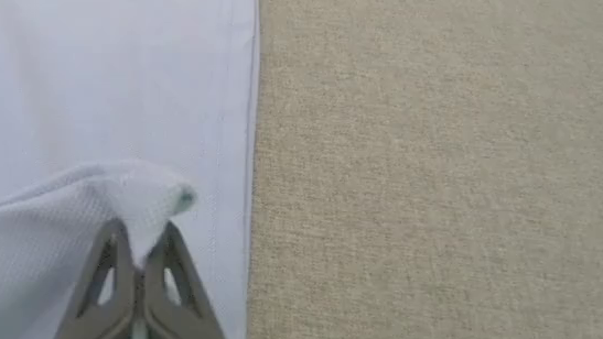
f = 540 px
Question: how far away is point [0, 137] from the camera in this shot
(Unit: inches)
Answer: 7.5 inches

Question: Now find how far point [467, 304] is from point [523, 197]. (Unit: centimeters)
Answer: 6.5 centimeters

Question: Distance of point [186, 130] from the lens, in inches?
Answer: 8.7 inches

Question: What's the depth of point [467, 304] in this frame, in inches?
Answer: 8.5 inches

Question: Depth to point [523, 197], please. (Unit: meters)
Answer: 0.259 meters

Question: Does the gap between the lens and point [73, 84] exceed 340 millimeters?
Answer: no

